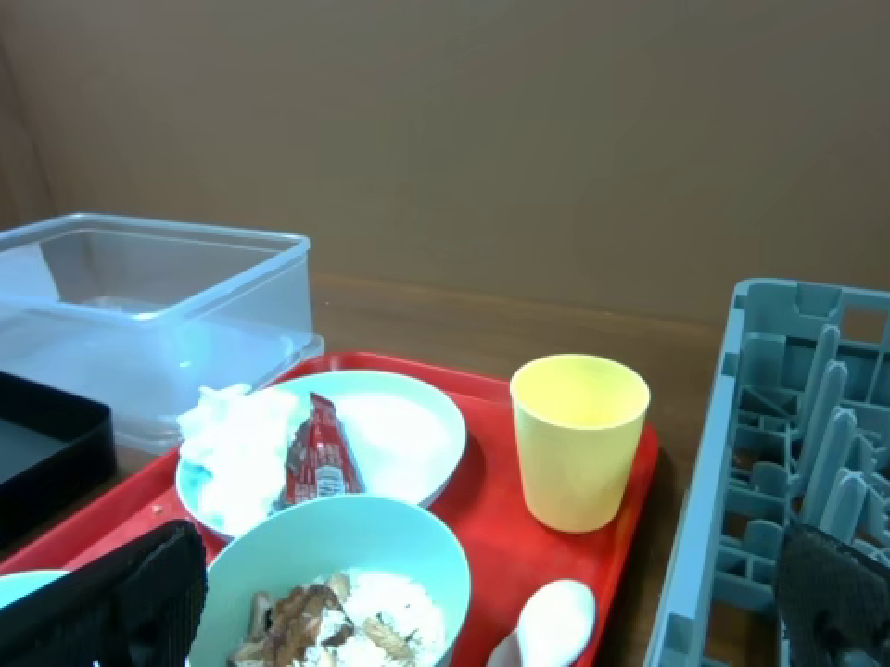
How far does the arm still need to advance before the fingertips are even with the green bowl seen at (336, 534)?
(A) 3.7 cm
(B) 16.7 cm
(C) 7.9 cm
(D) 1.8 cm
(B)
Operator here: in the gripper camera, should I jog up or down to aim at the red plastic serving tray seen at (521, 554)?
(A) up
(B) down
(B)
The red wrapper: how far in front of the fingers, along the direction the hand points?
(A) 13.2 cm
(B) 22.2 cm
(C) 37.3 cm
(D) 62.9 cm
(B)
Is the green bowl seen at (336, 534) right of the gripper or left of it?
(A) right
(B) left
(B)
Should the hand be moved left or right to match up with the red wrapper?
(A) left
(B) right
(A)
